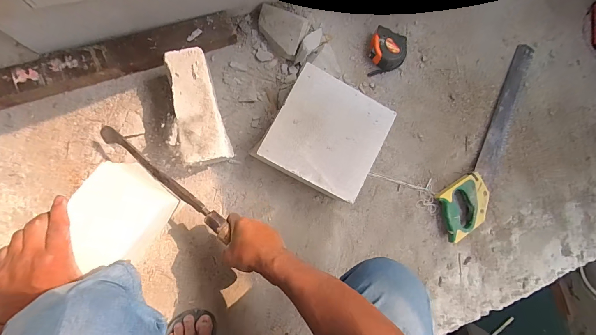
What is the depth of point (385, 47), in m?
0.66
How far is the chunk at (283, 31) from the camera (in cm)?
62.2
